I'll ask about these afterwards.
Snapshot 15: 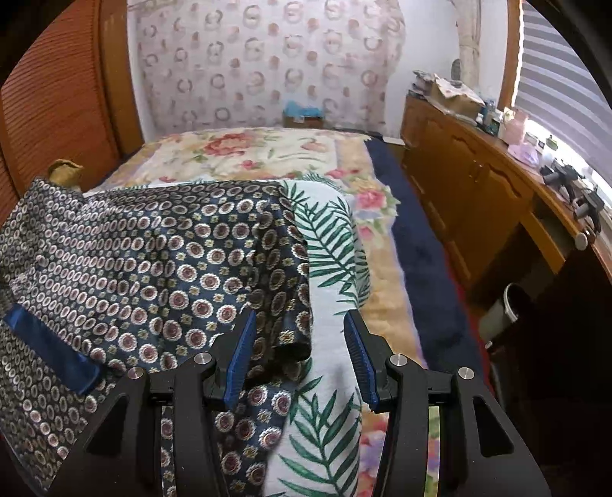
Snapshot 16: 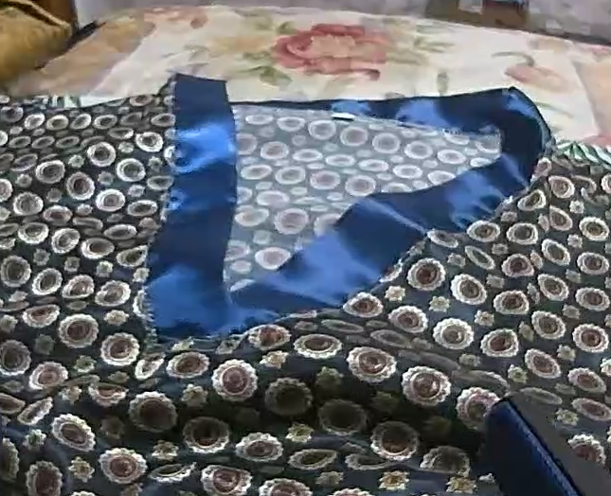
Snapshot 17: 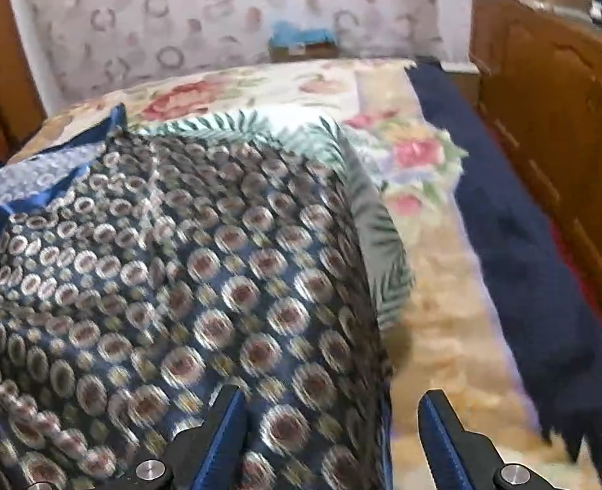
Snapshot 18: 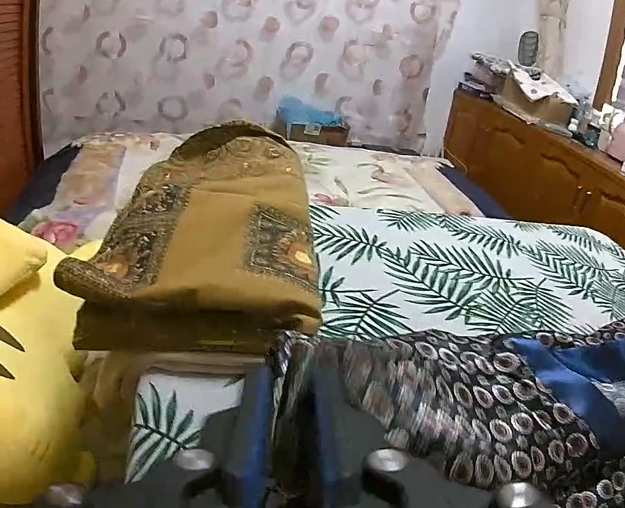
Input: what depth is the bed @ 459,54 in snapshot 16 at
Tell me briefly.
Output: About 116.8 cm.
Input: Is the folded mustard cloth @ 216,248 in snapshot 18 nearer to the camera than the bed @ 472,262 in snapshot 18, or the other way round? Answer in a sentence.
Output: The folded mustard cloth is closest.
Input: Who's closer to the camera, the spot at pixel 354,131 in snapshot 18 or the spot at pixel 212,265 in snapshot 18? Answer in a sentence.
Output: The spot at pixel 212,265 in snapshot 18 is closer to the camera.
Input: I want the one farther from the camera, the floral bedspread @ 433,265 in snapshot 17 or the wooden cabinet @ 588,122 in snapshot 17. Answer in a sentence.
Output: The wooden cabinet is farther.
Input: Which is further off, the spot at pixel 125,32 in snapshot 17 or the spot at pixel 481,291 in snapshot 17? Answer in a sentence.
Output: It would be the spot at pixel 125,32 in snapshot 17.
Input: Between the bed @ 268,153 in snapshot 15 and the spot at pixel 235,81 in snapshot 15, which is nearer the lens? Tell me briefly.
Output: Looks like the bed @ 268,153 in snapshot 15.
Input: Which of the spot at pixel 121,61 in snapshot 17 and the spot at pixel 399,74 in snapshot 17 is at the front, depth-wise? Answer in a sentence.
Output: That would be the spot at pixel 399,74 in snapshot 17.
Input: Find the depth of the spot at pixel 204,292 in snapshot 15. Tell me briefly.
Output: Approximately 15.6 cm.
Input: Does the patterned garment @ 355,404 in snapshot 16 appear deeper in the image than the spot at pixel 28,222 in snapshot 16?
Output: no
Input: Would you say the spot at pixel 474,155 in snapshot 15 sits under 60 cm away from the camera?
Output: no
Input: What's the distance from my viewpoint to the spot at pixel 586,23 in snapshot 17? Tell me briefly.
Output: Roughly 93.7 cm from the viewpoint.
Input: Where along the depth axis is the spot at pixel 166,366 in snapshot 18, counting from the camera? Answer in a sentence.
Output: The depth is 24.9 cm.
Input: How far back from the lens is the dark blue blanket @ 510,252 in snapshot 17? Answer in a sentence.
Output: The dark blue blanket @ 510,252 in snapshot 17 sits about 51.3 cm away.
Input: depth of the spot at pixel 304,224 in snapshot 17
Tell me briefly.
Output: Roughly 18.7 cm.
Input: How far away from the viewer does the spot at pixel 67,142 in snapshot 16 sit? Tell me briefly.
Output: 31.7 cm or so.
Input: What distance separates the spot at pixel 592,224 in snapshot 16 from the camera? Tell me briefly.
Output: Close to 26.0 cm.
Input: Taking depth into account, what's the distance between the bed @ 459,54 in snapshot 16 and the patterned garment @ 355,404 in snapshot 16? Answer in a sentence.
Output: I get 112.7 cm.
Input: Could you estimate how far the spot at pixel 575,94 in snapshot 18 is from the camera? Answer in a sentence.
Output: Its depth is about 176.2 cm.
